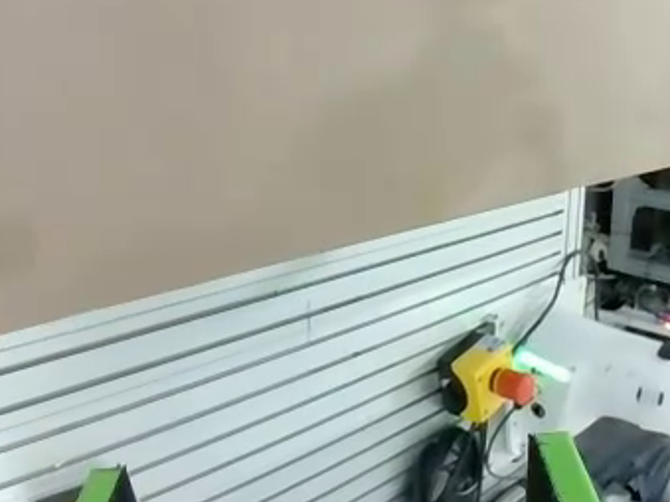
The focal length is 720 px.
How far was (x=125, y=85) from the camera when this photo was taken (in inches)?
14.00

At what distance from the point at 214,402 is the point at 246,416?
41mm

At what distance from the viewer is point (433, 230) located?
0.777 metres

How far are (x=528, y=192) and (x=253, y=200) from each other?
0.313 metres

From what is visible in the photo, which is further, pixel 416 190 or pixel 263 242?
pixel 416 190

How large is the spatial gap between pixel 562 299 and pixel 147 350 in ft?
2.141

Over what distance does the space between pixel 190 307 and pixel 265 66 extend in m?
0.241

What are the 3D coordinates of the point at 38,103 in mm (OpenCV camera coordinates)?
(-144, -72, 325)

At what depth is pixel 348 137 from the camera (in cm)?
47.3

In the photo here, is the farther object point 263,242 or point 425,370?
point 425,370

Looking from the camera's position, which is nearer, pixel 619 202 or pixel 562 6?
pixel 562 6

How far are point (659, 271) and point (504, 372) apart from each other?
189.6 cm

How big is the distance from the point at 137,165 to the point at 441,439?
60.1cm

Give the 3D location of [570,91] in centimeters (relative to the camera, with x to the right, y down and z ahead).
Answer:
(23.0, -15.6, 66.6)

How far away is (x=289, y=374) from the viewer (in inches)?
26.55

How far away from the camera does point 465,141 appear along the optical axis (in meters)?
0.561

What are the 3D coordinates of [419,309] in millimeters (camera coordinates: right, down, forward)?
(94, 64, 791)

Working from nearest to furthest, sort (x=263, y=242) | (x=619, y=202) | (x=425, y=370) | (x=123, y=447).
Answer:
(x=263, y=242) < (x=123, y=447) < (x=425, y=370) < (x=619, y=202)

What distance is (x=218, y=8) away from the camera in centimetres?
38.4

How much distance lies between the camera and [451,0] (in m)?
0.518

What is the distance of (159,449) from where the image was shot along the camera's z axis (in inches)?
23.03

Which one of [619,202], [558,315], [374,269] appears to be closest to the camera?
[374,269]

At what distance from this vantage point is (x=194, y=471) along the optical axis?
616 millimetres
